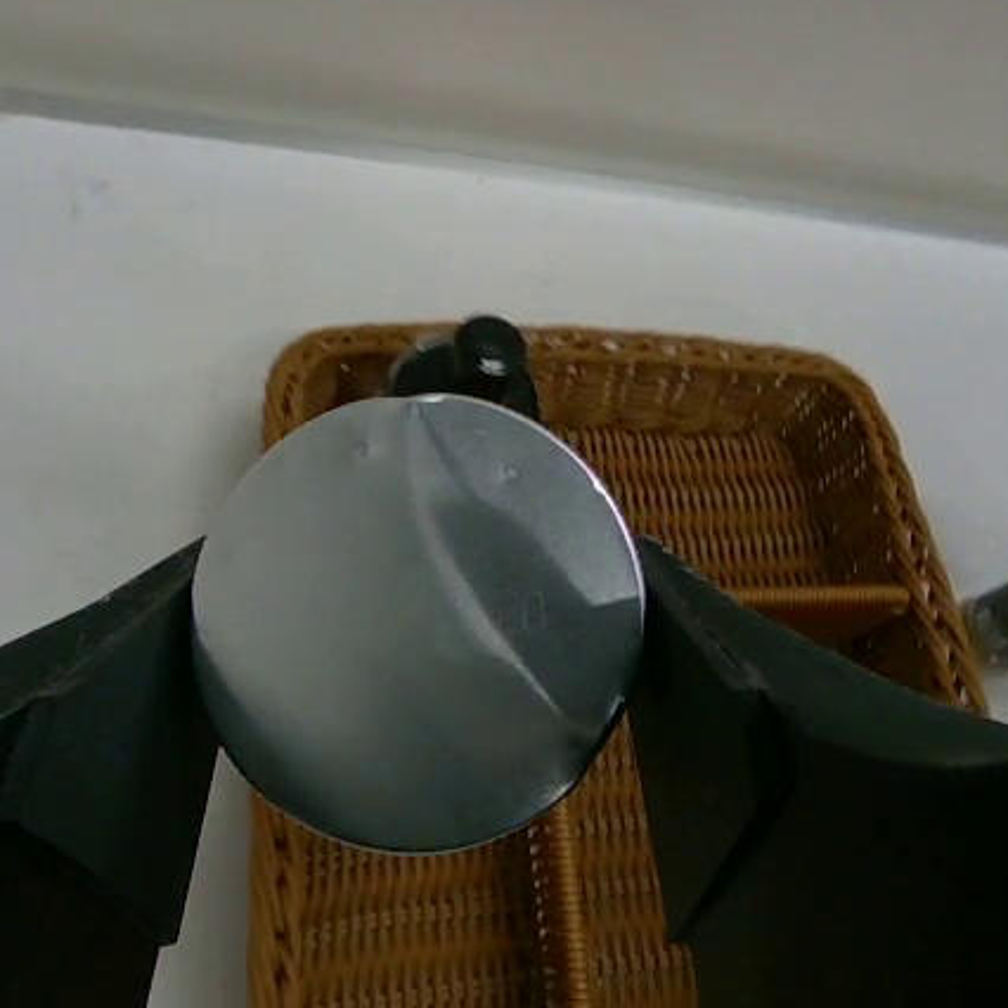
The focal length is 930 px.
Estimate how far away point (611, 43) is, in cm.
51.5
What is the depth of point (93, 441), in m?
0.421
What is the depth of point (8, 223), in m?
0.468
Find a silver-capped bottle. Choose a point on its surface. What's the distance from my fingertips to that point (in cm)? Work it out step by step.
Where the fingertips would meet: at (426, 556), depth ~ 14.9 cm
Silver-capped bottle: at (422, 621), depth ~ 11.4 cm
Forward = object depth - fingertip depth = 11.4 - 14.9 = -3.5 cm
Right of the fingertips ~ 0.1 cm
Down from the fingertips ~ 0.4 cm
Distance = sqrt(forward**2 + right**2 + down**2) = sqrt((-3.5)**2 + 0.1**2 + 0.4**2) = 3.5 cm
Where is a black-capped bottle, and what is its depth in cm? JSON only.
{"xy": [464, 358], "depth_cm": 29.9}
